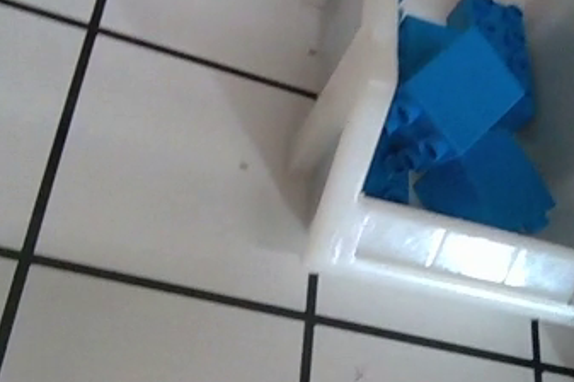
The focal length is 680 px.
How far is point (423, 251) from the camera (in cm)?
22.2
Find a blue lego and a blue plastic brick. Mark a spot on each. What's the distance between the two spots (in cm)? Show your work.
Blue lego: at (479, 11), depth: about 31.3 cm
Blue plastic brick: at (464, 91), depth: about 23.5 cm
Offset across the image: about 6.3 cm
Depth offset = 31.3 - 23.5 = 7.8 cm
Straight-line distance = sqrt(offset across the image^2 + depth offset^2) = sqrt(6.3^2 + 7.8^2) = 10.0 cm
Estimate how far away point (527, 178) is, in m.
0.266
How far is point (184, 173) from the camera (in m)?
0.252
